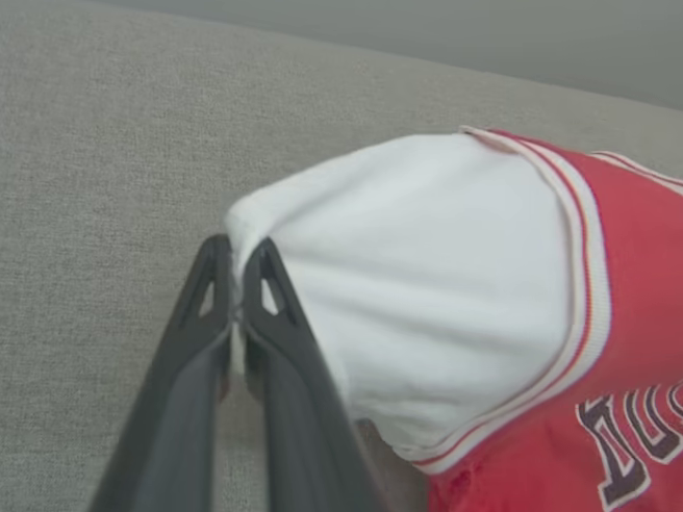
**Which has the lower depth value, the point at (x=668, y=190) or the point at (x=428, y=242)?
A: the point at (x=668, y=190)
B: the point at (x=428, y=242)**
B

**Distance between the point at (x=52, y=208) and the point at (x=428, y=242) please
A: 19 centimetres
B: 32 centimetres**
A

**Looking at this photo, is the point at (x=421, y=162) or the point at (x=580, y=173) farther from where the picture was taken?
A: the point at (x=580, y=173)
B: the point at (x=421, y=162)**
A

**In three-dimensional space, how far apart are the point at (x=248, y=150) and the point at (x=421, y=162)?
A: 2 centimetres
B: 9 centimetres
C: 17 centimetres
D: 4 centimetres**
C

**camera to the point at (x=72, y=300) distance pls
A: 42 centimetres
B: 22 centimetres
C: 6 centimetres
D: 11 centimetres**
B

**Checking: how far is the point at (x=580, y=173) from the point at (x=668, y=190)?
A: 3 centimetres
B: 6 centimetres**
B

